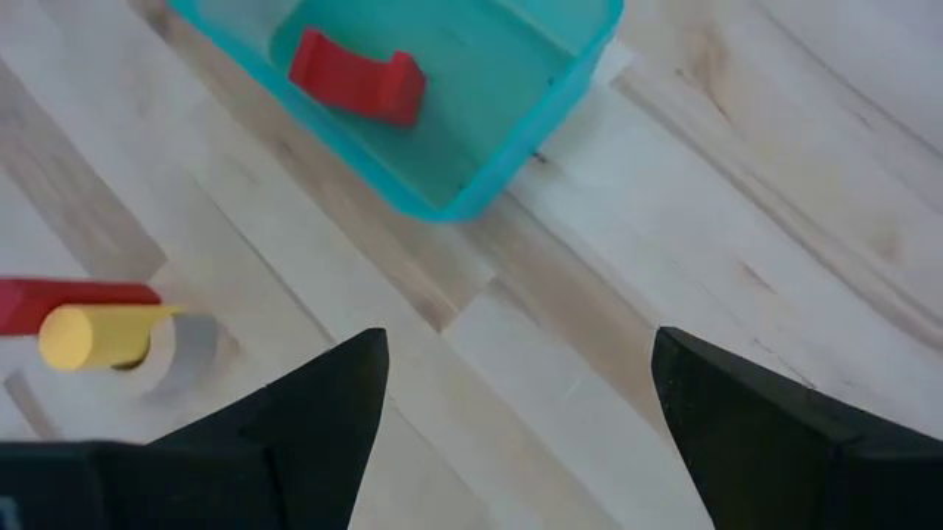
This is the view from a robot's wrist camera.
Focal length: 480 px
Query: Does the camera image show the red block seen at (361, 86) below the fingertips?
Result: No.
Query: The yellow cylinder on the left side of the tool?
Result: Yes.
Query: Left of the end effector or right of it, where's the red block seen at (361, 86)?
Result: Left.
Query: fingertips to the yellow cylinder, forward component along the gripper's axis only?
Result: 9 cm.
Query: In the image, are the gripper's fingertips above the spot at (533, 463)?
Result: Yes.
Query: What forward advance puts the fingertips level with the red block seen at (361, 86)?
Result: 17 cm.
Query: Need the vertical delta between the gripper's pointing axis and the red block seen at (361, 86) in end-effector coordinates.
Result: 6 cm up.
